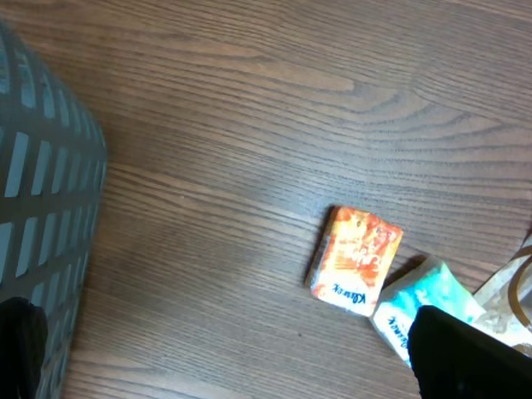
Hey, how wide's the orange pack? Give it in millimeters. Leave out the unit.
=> 54
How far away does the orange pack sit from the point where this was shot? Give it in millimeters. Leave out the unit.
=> 306
